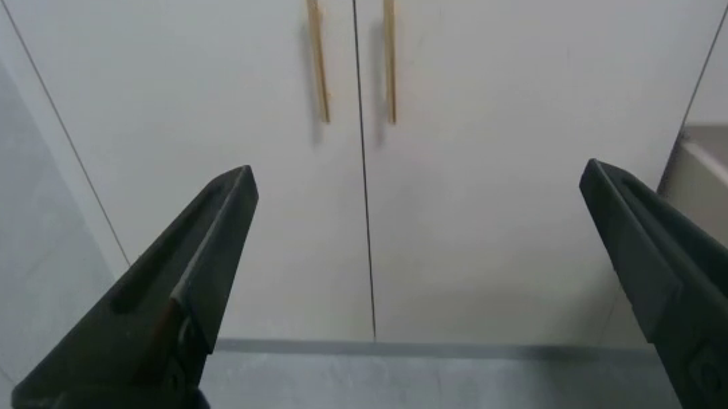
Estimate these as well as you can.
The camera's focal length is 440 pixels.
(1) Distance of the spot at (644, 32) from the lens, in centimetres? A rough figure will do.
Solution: 44 centimetres
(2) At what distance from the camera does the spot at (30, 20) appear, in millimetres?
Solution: 493 millimetres
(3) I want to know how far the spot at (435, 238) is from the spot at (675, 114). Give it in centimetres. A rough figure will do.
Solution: 33 centimetres
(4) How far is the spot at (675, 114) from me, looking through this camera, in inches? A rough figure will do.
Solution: 19 inches
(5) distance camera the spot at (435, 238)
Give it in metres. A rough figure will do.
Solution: 0.62 metres
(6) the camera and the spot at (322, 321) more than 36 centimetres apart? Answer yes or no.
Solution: yes
